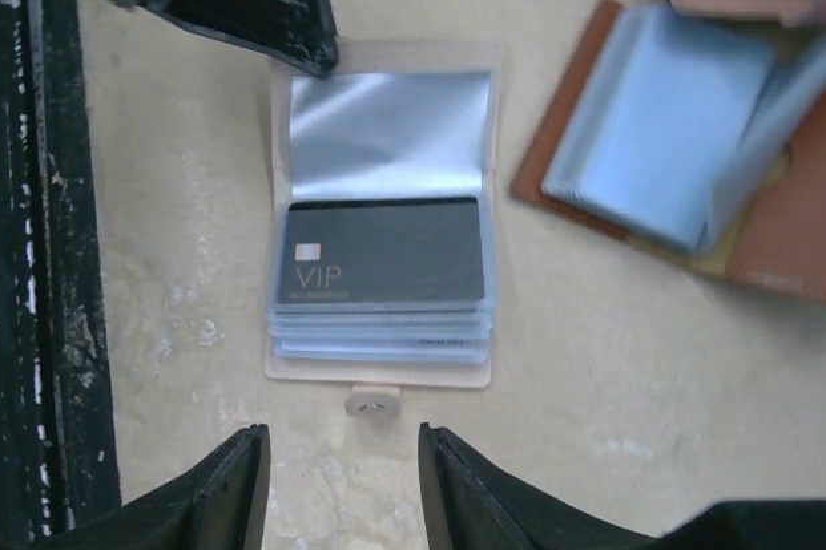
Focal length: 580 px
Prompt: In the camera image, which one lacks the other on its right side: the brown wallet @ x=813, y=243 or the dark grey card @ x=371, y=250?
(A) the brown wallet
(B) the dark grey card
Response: A

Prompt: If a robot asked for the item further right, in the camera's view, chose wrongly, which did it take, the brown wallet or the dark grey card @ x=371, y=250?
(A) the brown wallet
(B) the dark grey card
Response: B

